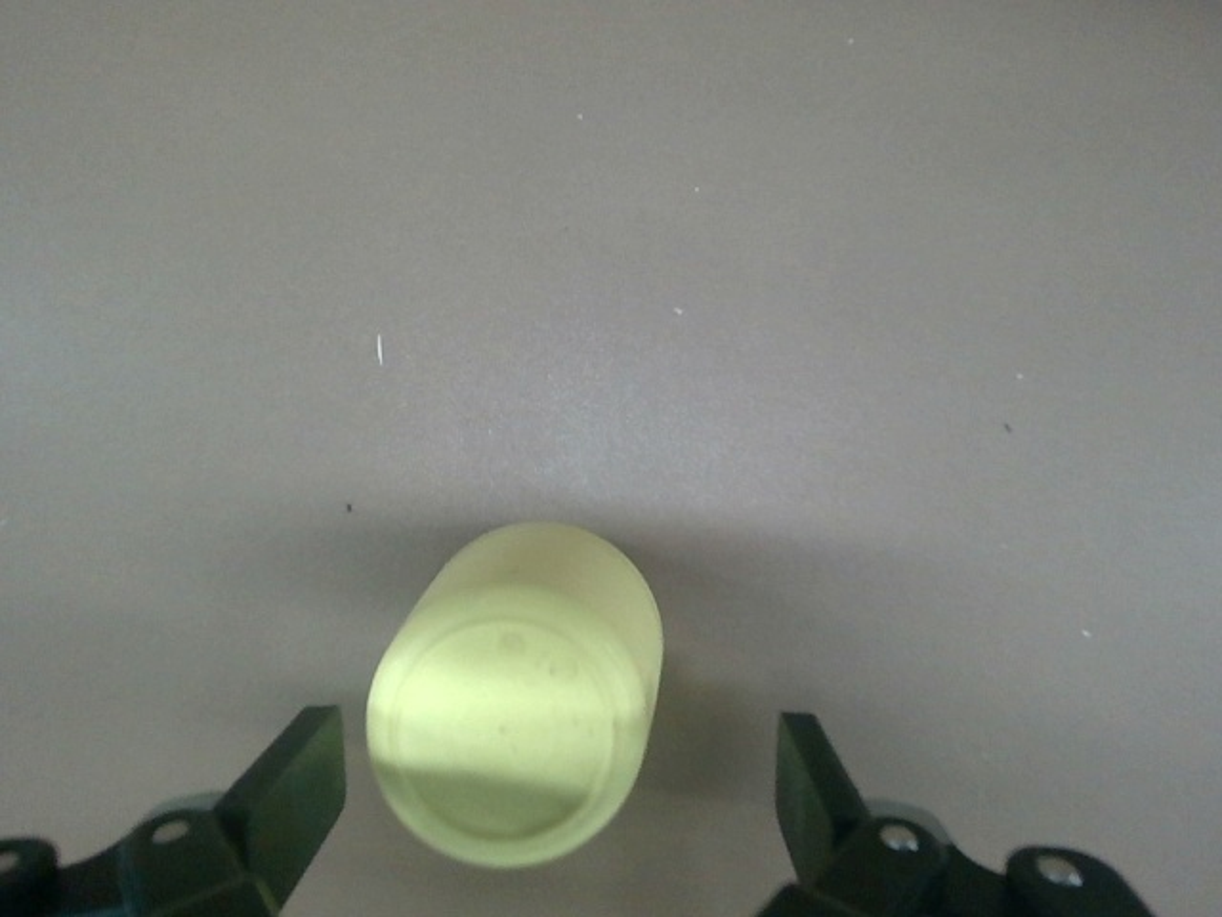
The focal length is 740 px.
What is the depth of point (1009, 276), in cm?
23.2
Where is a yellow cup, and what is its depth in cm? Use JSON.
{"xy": [516, 682], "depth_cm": 13.6}
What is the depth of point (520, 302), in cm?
23.1
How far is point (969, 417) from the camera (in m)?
0.229
